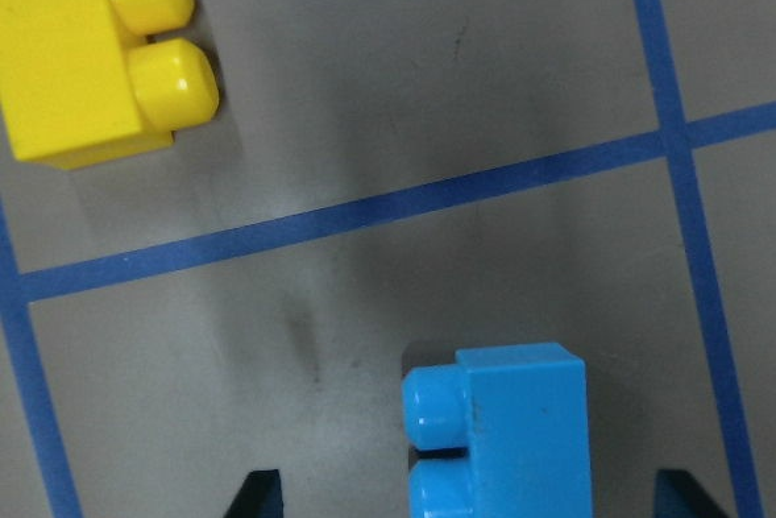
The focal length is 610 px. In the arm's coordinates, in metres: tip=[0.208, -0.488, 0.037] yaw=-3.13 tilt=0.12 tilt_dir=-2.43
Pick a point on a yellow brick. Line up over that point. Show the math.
Yellow brick: pixel (94, 56)
Spot straight below the gripper: (454, 437)
Error right in the picture ≈ -0.104 m
Error up in the picture ≈ 0.118 m
Picture right, in the arm's axes = (cos(yaw), sin(yaw)) = (cos(-3.13), sin(-3.13)) = (-1.000, -0.012)
Picture up, in the arm's axes = (-sin(yaw), cos(yaw)) = (0.012, -1.000)
Move = error right * picture right + error up * picture up = -0.104 * (-1.000, -0.012) + 0.118 * (0.012, -1.000) = (0.105, -0.117) m
Target = tip + move = (0.208, -0.488) + (0.105, -0.117) = (0.313, -0.605) m
Distance to move = sqrt(0.105^2 + (-0.117)^2) = 0.157 m
Lined up already (within 0.02 m)? 0.157 >= 0.02, so no
